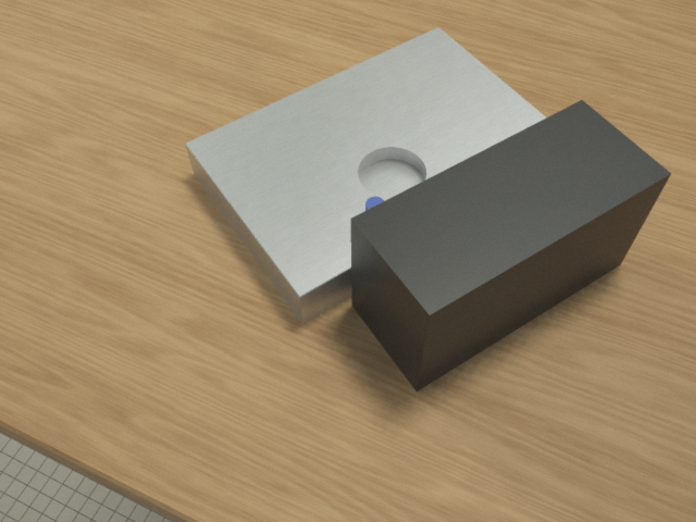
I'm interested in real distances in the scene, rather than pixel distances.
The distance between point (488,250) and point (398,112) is 15.7 cm.
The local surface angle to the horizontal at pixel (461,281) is 0°.
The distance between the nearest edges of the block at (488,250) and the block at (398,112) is 0.5 cm.
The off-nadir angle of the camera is 34°.
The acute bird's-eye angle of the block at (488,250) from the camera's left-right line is 33°.
